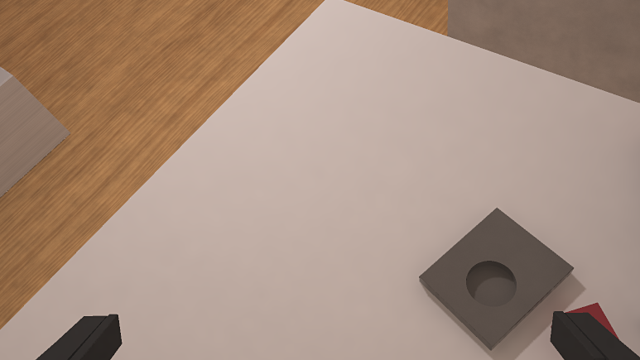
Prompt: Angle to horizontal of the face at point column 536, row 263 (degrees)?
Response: 0°

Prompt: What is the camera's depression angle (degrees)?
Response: 55°

